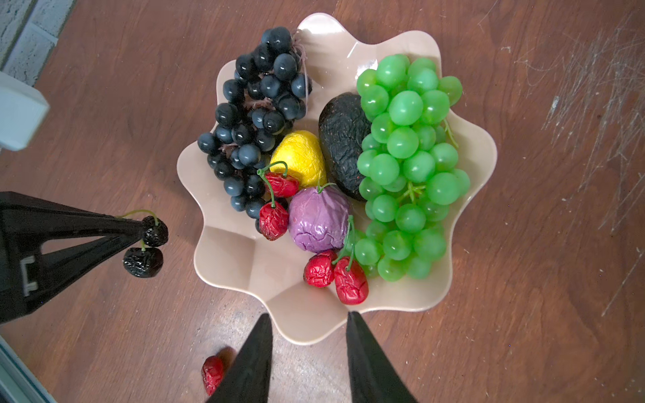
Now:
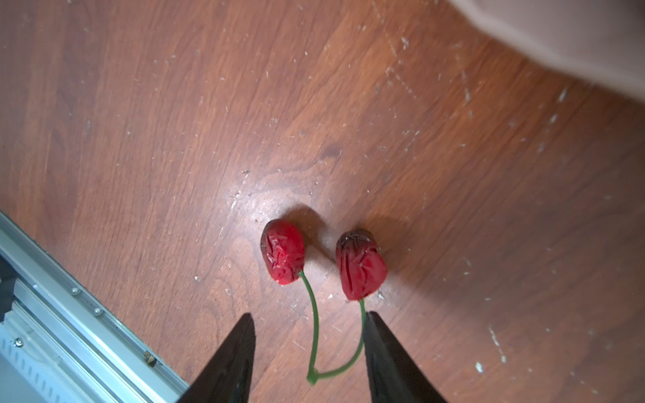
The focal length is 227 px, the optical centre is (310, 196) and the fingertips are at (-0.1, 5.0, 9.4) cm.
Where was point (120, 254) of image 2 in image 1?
[116, 396]
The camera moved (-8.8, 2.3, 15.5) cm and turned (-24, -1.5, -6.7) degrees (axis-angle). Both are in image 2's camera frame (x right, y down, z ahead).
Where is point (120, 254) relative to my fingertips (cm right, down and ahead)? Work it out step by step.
In image 1: (116, 396)
Lens distortion: small, but non-square pixels can throw off triangulation
Depth by eye: about 17.8 cm
Right of the camera: about -14.9 cm
Down from the camera: about 4.3 cm
Offset = (right, down, depth) - fingertips = (-14.9, 4.3, 17.8) - (-0.1, 5.0, 9.4) = (-14.8, -0.7, 8.4) cm
Is that point where the fingertips would close? no
